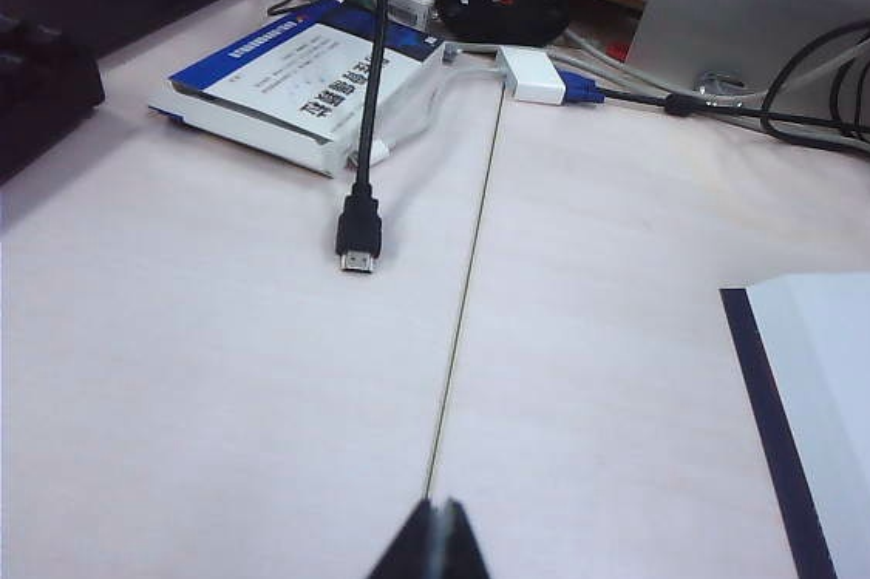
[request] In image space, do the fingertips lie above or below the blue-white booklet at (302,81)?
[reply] Below.
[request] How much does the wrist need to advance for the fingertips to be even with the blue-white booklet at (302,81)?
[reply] 328 mm.
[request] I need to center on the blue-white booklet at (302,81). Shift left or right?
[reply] Left.
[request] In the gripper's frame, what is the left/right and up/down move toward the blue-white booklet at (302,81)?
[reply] Left 111 mm and down 33 mm.
